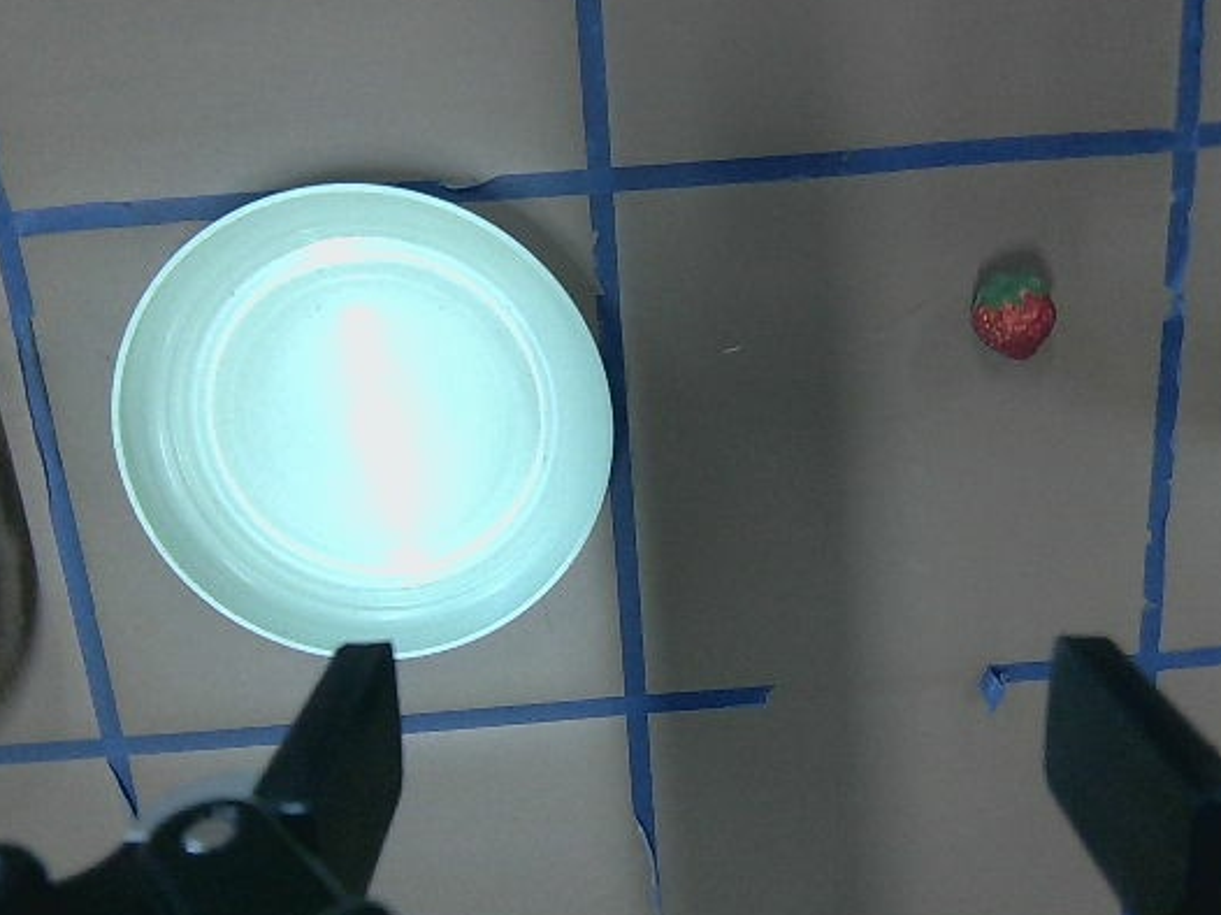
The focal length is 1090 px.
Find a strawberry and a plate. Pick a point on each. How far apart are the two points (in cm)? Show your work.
Strawberry: at (1013, 316), depth ≈ 42.9 cm
Plate: at (363, 423), depth ≈ 45.0 cm
Difference across the image ≈ 26.5 cm
Depth difference = 45.0 - 42.9 = 2.1 cm
Total distance = √(difference across the image² + depth difference²) = √(26.5² + 2.1²) = 26.6 cm
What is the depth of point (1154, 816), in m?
0.115
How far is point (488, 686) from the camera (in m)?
0.493
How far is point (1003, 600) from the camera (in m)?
0.493
